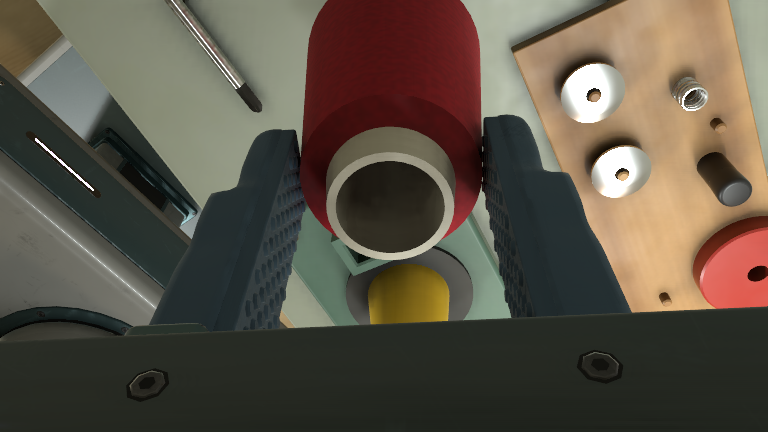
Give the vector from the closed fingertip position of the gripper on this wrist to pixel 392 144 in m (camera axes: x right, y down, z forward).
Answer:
(0.000, 0.000, -0.027)

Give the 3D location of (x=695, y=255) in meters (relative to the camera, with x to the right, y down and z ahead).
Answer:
(0.168, 0.021, 0.347)

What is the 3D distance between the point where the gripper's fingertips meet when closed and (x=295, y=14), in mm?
151

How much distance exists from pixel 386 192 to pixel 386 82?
0.040m

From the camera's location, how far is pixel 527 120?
12.36 inches

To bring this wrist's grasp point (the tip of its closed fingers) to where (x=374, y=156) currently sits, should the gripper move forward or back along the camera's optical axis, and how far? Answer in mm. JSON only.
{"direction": "back", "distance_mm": 29}

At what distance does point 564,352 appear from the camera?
0.072 m

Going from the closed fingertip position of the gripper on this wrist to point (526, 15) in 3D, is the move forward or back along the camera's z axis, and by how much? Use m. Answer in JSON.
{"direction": "forward", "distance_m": 0.123}

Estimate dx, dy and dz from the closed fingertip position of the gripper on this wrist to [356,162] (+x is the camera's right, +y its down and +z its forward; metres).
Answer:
(-0.008, 0.004, -0.028)

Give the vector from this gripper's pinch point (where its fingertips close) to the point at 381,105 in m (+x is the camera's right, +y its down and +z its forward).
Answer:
(-0.003, -0.009, -0.022)

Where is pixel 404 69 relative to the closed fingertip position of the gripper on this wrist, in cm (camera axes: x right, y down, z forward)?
(0.3, -1.9, -1.3)

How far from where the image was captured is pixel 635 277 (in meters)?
0.356

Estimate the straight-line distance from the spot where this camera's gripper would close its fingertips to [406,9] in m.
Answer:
0.046

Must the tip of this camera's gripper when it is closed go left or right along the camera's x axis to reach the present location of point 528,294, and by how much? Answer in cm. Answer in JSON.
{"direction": "right", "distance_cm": 2.1}

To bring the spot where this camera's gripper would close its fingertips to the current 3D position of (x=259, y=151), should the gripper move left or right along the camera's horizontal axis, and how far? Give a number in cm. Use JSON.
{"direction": "left", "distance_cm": 3.1}

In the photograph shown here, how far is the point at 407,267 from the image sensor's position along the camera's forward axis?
34.0cm

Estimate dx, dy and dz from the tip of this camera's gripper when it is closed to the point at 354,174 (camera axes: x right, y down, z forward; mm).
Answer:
(-10, 3, 15)

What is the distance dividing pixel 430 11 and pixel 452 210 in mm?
71

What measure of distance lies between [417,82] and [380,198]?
0.038 metres

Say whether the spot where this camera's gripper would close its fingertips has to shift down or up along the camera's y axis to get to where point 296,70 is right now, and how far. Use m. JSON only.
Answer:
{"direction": "up", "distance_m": 0.053}
